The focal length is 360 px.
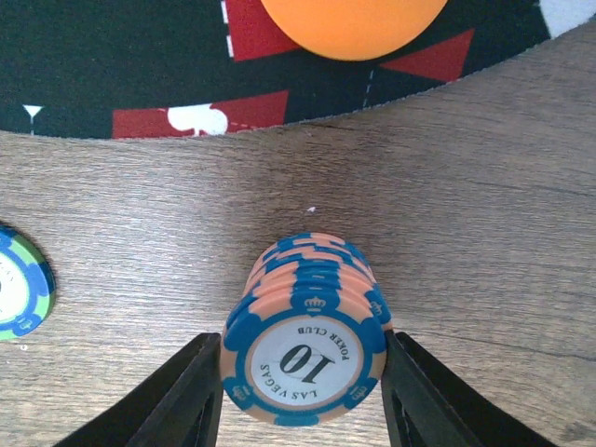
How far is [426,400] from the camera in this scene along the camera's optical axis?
0.207 ft

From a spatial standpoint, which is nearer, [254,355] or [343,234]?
[254,355]

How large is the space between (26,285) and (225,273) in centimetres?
6.1

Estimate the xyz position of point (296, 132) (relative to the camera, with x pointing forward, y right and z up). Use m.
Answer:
(0.099, 0.000, 0.025)

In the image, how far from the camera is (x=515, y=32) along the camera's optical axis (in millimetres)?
90

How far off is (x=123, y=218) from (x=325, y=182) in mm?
60

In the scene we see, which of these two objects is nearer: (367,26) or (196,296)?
(367,26)

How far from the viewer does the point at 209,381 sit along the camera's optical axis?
8.2 cm

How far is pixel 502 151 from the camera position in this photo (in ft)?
0.334

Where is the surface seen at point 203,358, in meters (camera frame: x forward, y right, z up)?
(0.077, -0.020, -0.029)

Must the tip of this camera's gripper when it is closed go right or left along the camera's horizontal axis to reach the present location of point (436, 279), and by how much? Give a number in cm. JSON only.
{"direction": "right", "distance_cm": 4.3}

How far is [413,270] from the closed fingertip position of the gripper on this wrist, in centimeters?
4.4

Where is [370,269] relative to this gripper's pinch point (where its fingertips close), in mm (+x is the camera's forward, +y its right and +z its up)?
(12, 20, 21)

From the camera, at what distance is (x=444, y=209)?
0.107 metres

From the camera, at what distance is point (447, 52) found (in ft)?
0.298

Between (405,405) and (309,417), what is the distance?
0.028 metres

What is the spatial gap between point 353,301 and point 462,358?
0.224 ft

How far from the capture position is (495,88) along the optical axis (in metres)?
0.096

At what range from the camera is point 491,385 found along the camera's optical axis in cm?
12.9

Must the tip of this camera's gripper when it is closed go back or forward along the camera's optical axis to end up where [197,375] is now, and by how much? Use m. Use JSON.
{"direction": "back", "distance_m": 0.022}

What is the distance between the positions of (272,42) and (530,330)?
12.2 centimetres

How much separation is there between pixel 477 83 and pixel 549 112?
0.023 m

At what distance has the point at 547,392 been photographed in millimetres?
130

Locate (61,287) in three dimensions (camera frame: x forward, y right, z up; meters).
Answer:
(0.114, -0.074, -0.020)

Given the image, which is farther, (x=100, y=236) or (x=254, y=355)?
(x=100, y=236)
